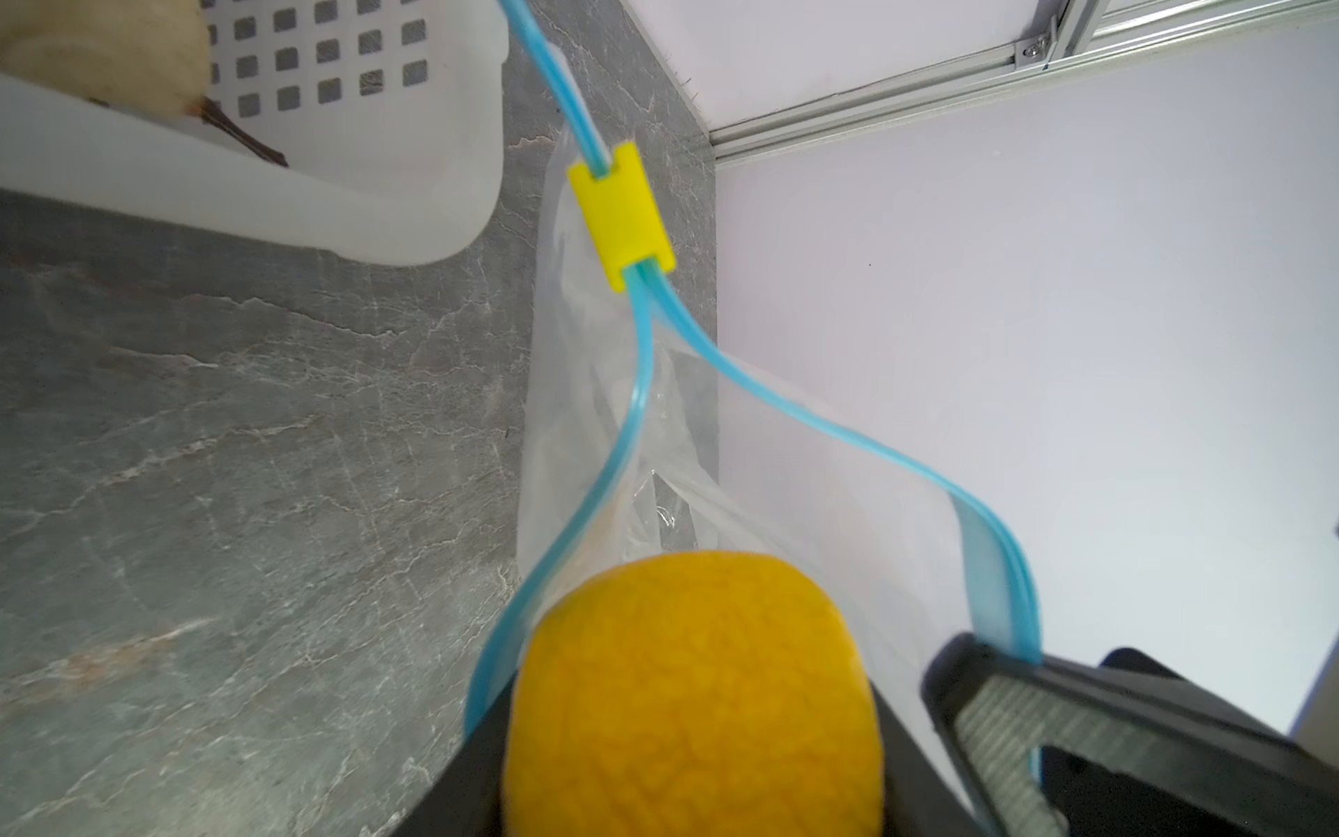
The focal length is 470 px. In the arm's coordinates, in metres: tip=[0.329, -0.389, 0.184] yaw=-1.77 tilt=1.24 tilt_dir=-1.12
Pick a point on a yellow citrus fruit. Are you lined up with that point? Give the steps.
Yellow citrus fruit: at (696, 696)
Spot straight below the gripper: (226, 607)
Gap right in the picture ≈ -0.032 m (measured in the arm's xy plane; from this camera angle, the point appears right of the landing spot)
Gap up in the picture ≈ 0.012 m (measured in the arm's xy plane; from this camera angle, the point appears below the landing spot)
Picture right, in the arm's axes = (cos(yaw), sin(yaw)) = (cos(-1.77), sin(-1.77)) = (-0.198, -0.980)
Picture up, in the arm's axes = (-sin(yaw), cos(yaw)) = (0.980, -0.198)
Move = gap right * picture right + gap up * picture up = -0.032 * (-0.198, -0.980) + 0.012 * (0.980, -0.198) = (0.018, 0.029) m
Goal = tip + move = (0.329, -0.389) + (0.018, 0.029) = (0.347, -0.360) m
Length of the move = sqrt(0.018^2 + 0.029^2) = 0.034 m
Lined up (within 0.02 m)? 0.034 >= 0.02, so no
